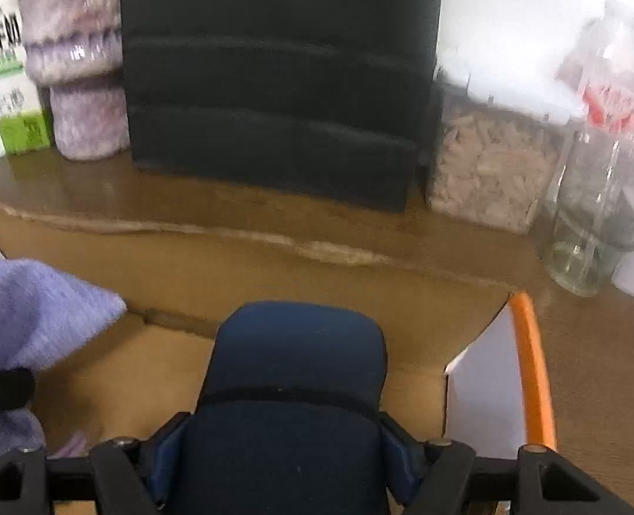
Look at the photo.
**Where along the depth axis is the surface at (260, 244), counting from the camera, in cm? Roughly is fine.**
Roughly 20 cm from the viewpoint.

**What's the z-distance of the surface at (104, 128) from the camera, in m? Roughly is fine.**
The camera is 0.39 m from the surface at (104, 128).

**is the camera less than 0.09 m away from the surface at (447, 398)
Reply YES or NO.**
NO

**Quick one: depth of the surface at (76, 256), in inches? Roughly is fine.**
Maybe 9 in.

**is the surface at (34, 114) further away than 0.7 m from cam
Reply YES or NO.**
NO

